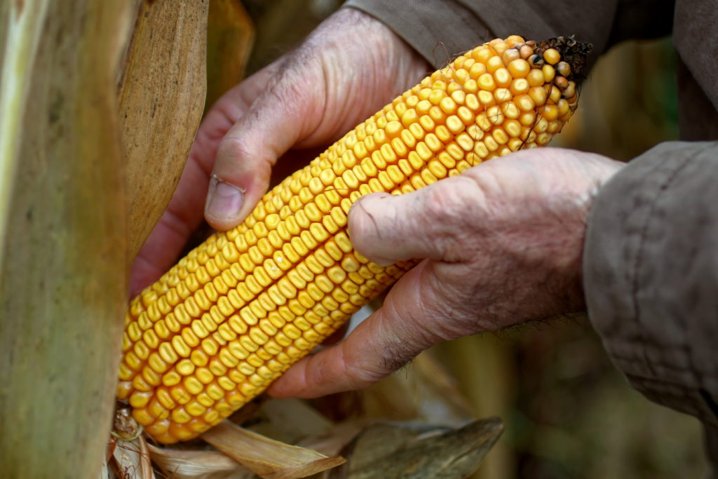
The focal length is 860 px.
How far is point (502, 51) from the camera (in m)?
0.280
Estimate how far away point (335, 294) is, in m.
0.308
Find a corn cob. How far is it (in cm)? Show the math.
Position in the image: (310, 240)
Endpoints: (131, 406), (569, 39)
Size in the image = sqrt((569 - 131)^2 + (406 - 39)^2) = 571 px
True size: about 20.5 cm
Depth = focal length * true size / size in the image = 860 * 20.5 / 571 = 30.9 cm
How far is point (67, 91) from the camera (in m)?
0.236
